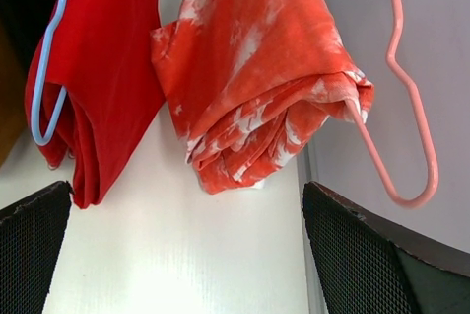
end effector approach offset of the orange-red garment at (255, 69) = 143mm.
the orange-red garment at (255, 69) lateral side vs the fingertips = Right.
